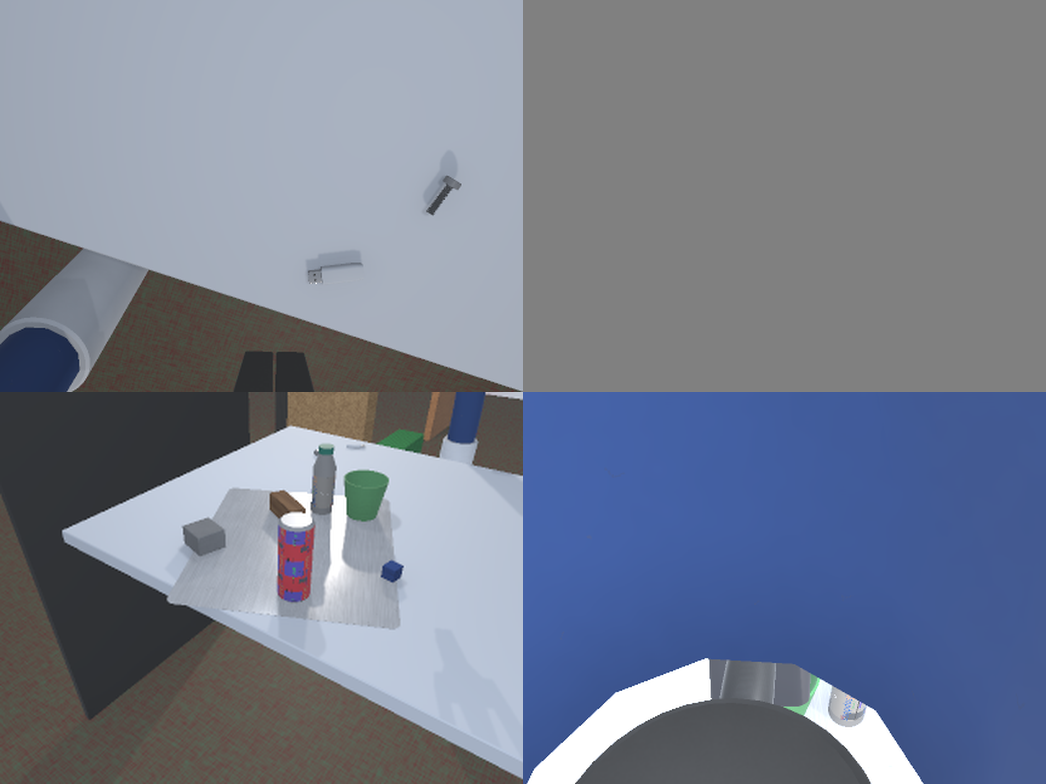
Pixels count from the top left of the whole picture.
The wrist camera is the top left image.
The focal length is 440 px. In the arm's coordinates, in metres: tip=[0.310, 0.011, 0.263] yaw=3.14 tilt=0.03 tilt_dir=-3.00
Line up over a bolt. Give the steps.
Bolt: pixel (444, 194)
Where the gripper would land: (266, 166)
Error right in the picture ≈ 0.153 m
Error up in the picture ≈ -0.021 m
Picture right, in the arm's axes = (cos(yaw), sin(yaw)) = (cos(3.14), sin(3.14)) = (-1.000, 0.002)
Picture up, in the arm's axes = (-sin(yaw), cos(yaw)) = (-0.002, -1.000)
Move = error right × picture right + error up × picture up = 0.153 × (-1.000, 0.002) + (-0.021) × (-0.002, -1.000) = (-0.153, 0.021) m
Target = tip + move = (0.310, 0.011) + (-0.153, 0.021) = (0.157, 0.032) m
Distance to move = √((-0.153)² + 0.021²) = 0.154 m
Lined up already (within 0.02 m)? 0.154 ≥ 0.02, so no
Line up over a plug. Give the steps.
Plug: pixel (337, 273)
Where the gripper would land: (266, 166)
Error right in the picture ≈ 0.066 m
Error up in the picture ≈ -0.097 m
Picture right, in the arm's axes = (cos(yaw), sin(yaw)) = (cos(3.14), sin(3.14)) = (-1.000, 0.002)
Picture up, in the arm's axes = (-sin(yaw), cos(yaw)) = (-0.002, -1.000)
Move = error right × picture right + error up × picture up = 0.066 × (-1.000, 0.002) + (-0.097) × (-0.002, -1.000) = (-0.066, 0.097) m
Target = tip + move = (0.310, 0.011) + (-0.066, 0.097) = (0.244, 0.108) m
Distance to move = √((-0.066)² + 0.097²) = 0.117 m
Lined up already (within 0.02 m)? 0.117 ≥ 0.02, so no
